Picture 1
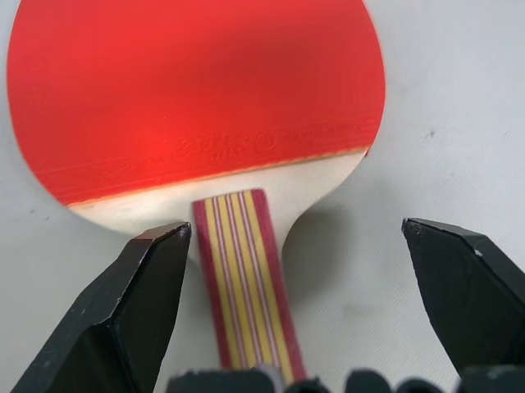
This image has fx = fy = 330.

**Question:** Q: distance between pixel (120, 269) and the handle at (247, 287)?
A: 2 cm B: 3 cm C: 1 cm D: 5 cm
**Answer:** D

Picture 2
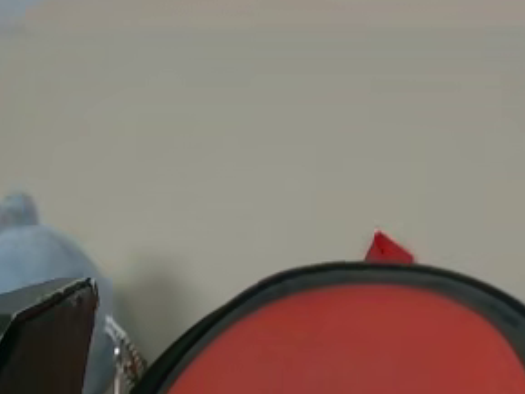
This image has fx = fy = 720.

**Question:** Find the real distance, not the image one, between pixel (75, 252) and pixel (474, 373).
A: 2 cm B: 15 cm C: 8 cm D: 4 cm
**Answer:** B

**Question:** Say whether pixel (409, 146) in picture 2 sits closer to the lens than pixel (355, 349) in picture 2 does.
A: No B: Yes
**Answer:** A

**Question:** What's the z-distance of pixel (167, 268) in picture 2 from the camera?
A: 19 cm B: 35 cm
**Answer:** B

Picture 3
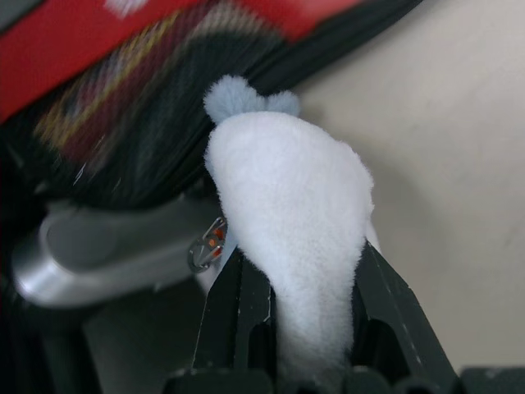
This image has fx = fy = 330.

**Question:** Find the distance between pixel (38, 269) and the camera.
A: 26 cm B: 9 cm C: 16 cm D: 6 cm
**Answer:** A

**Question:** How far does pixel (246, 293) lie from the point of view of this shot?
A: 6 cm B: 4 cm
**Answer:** A

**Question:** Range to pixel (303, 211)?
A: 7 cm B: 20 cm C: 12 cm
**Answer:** A

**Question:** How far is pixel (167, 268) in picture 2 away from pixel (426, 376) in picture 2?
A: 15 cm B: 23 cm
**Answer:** A

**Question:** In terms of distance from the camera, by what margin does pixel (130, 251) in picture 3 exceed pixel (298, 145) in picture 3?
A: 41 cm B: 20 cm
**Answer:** B

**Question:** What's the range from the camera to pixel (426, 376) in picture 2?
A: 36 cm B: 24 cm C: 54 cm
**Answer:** B

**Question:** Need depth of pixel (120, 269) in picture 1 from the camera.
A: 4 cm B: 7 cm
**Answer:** B

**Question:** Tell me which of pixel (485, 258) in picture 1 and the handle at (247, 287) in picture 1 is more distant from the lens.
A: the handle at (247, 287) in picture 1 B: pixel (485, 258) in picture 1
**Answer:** A

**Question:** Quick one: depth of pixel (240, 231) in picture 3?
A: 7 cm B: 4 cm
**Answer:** A

